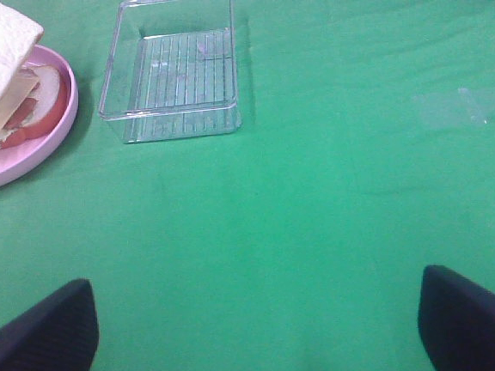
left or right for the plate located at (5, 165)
left
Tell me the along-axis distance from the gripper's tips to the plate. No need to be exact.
31 centimetres
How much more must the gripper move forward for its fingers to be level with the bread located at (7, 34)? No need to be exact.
32 centimetres
